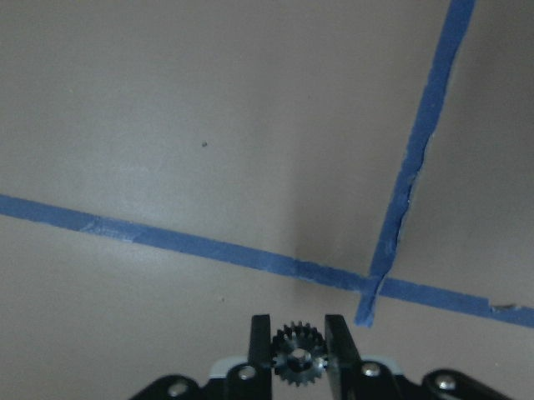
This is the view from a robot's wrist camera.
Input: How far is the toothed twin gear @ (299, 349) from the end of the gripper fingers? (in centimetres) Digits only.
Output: 1.5
